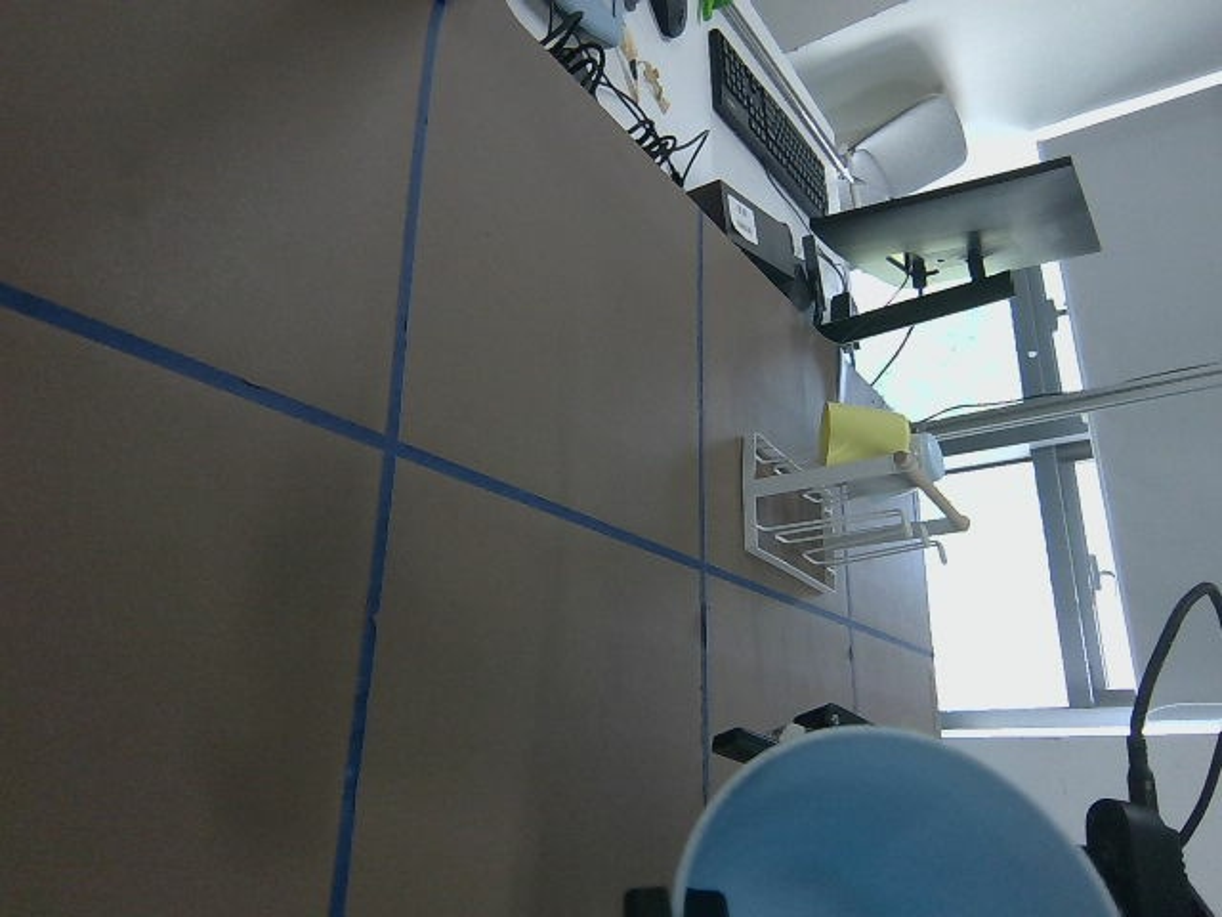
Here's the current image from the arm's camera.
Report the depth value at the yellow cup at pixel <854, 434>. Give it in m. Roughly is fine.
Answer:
About 0.91 m.
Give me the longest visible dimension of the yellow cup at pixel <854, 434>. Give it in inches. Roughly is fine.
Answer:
About 4 in.
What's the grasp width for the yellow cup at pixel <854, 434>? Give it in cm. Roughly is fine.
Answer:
About 5 cm.
